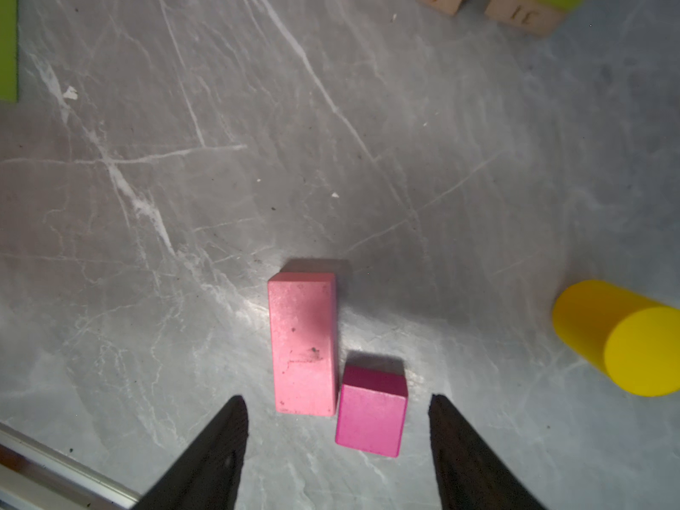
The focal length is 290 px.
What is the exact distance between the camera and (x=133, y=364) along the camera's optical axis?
16.0cm

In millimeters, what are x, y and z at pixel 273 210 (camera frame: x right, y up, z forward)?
(-31, 20, 134)

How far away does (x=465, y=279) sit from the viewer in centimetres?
12.9

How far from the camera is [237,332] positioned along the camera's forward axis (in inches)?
5.85

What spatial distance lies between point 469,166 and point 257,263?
0.342 ft

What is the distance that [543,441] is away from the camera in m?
0.14

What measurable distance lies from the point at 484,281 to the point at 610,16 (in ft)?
0.34

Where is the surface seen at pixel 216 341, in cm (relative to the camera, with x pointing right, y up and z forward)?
(-6.5, -4.2, 15.1)

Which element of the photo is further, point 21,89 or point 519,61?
point 21,89

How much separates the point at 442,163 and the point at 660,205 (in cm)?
8.6

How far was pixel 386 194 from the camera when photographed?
0.414 feet

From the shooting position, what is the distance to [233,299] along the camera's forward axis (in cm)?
14.6

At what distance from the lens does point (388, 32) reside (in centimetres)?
11.4

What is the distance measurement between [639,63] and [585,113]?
2.3cm

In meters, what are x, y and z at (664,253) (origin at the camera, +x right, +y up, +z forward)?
(0.132, 0.001, 0.117)

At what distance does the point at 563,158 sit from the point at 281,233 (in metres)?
0.12

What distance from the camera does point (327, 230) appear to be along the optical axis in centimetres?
13.3

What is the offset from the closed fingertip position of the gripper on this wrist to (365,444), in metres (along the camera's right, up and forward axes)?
(0.013, -0.034, 0.039)

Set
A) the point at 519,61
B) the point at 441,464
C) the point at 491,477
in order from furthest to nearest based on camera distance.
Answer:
the point at 519,61 > the point at 441,464 > the point at 491,477

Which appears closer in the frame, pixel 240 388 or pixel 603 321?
pixel 603 321

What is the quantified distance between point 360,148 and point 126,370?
170 millimetres

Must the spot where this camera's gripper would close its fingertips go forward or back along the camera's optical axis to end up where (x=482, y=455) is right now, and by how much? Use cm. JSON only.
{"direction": "back", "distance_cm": 2.7}

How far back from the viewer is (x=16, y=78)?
0.14 metres

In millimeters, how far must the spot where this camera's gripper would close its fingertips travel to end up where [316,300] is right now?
42

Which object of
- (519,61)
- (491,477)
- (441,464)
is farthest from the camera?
(519,61)

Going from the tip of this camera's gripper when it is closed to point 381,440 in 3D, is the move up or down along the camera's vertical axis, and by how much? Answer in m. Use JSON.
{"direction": "down", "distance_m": 0.031}

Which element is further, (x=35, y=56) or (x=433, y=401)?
(x=35, y=56)
